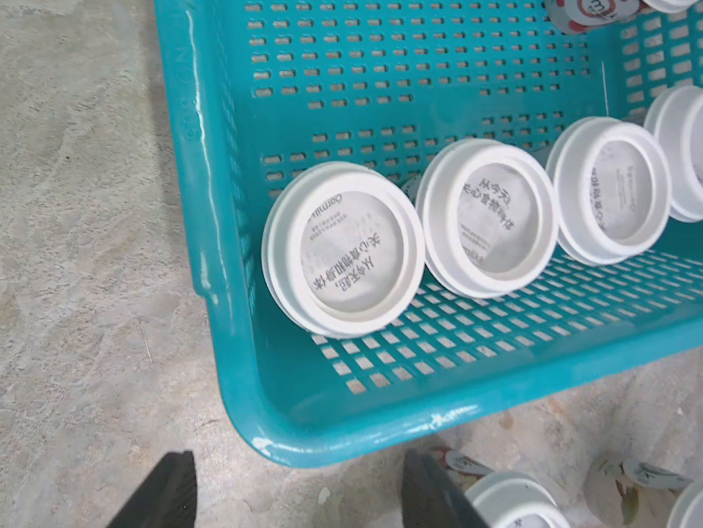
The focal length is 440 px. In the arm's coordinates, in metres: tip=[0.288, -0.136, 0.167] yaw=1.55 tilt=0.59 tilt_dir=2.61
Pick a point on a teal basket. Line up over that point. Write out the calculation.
Teal basket: pixel (193, 92)
Where the gripper would land: (254, 388)
Gap right in the picture ≈ -0.021 m
Gap up in the picture ≈ 0.089 m
Picture right, in the arm's axes = (cos(yaw), sin(yaw)) = (cos(1.55), sin(1.55)) = (0.021, 1.000)
Picture up, in the arm's axes = (-sin(yaw), cos(yaw)) = (-1.000, 0.021)
Move = gap right × picture right + gap up × picture up = -0.021 × (0.021, 1.000) + 0.089 × (-1.000, 0.021) = (-0.089, -0.019) m
Goal = tip + move = (0.288, -0.136) + (-0.089, -0.019) = (0.199, -0.155) m
Length of the move = √((-0.089)² + (-0.019)²) = 0.091 m
Lined up already (within 0.02 m)? 0.091 ≥ 0.02, so no
